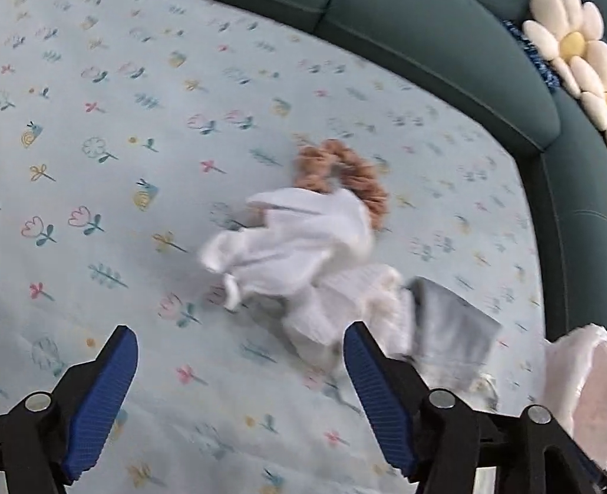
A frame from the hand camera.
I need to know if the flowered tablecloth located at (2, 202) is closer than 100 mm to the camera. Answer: no
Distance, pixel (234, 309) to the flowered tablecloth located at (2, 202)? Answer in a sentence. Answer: The distance of pixel (234, 309) from the flowered tablecloth located at (2, 202) is about 163 mm.
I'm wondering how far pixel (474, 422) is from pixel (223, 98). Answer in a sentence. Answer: The segment joining pixel (223, 98) and pixel (474, 422) has a length of 270 mm.
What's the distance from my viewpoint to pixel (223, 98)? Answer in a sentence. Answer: From the viewpoint of this photo, pixel (223, 98) is 264 mm away.
